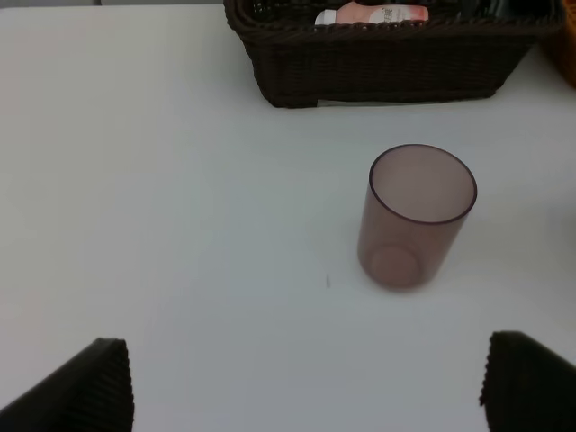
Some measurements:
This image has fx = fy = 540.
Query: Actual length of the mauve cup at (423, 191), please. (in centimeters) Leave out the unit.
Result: 10.3
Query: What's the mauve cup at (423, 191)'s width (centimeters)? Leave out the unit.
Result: 6.4
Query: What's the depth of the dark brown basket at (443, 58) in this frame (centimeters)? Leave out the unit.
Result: 48.9
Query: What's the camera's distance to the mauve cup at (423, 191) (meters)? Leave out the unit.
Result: 0.390
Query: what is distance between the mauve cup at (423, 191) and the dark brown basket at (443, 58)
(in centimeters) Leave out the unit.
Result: 16.4
